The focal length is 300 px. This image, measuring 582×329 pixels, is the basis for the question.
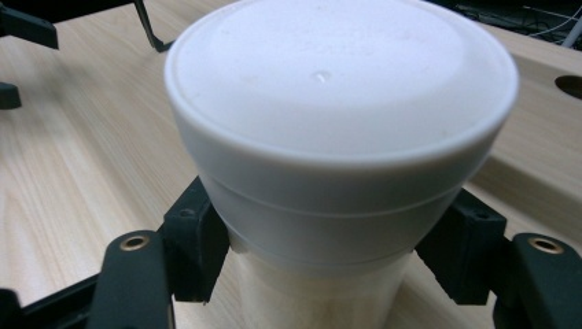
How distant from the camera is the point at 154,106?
32.3 centimetres

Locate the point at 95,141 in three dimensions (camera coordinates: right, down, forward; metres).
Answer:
(-0.187, -0.021, 0.284)

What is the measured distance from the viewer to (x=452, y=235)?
7.9 centimetres

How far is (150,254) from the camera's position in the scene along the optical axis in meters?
0.065

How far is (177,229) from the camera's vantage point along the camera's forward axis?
7.2cm

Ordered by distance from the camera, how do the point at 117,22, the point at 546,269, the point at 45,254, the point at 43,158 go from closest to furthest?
the point at 546,269
the point at 45,254
the point at 43,158
the point at 117,22

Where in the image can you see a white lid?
(336, 103)

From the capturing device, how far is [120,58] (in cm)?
40.3

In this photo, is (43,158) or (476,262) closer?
(476,262)

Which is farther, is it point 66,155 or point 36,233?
point 66,155

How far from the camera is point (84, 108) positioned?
12.72 inches

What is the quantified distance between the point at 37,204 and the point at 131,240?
0.235 m

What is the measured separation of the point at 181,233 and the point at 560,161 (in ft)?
1.089

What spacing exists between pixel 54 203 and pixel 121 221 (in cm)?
6.3

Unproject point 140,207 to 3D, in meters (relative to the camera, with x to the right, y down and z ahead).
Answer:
(-0.117, 0.034, 0.233)

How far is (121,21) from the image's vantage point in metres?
0.496

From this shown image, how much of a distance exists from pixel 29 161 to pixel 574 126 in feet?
1.727

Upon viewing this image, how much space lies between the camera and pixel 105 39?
44.9 cm
